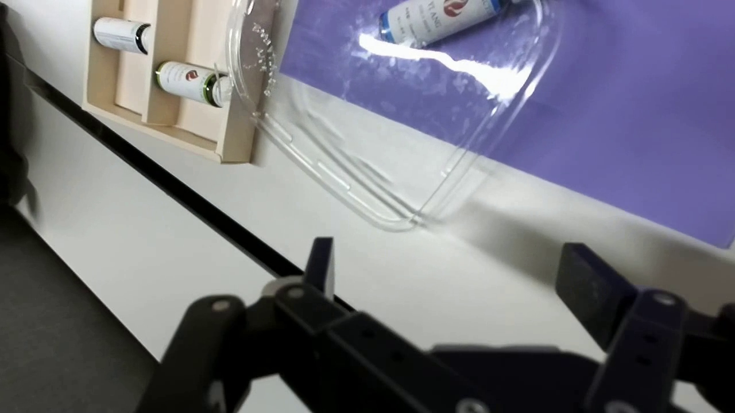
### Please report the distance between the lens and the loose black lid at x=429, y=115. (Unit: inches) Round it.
loose black lid not found

### Point to any lid.
x=379, y=138

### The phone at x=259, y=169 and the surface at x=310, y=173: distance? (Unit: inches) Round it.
not in frame

